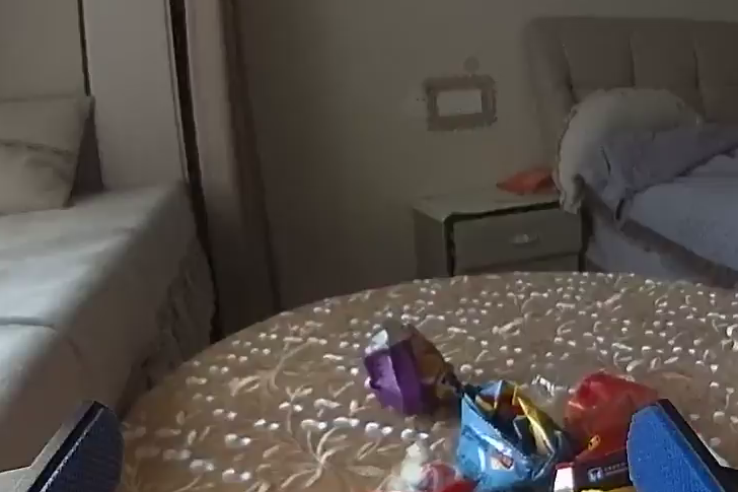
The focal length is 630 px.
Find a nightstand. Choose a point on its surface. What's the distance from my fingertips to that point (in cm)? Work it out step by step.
Where the fingertips would meet: at (370, 403), depth: about 13.1 cm
Nightstand: at (471, 231), depth: about 188.7 cm
Forward = object depth - fingertip depth = 188.7 - 13.1 = 175.6 cm
Right of the fingertips: about 30.6 cm
Down from the fingertips: about -6.2 cm
Straight-line distance = sqrt(forward^2 + right^2 + down^2) = sqrt(175.6^2 + 30.6^2 + (-6.2)^2) = 178.4 cm
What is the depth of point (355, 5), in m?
1.903
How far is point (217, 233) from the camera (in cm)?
167.4
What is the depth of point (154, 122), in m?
1.620
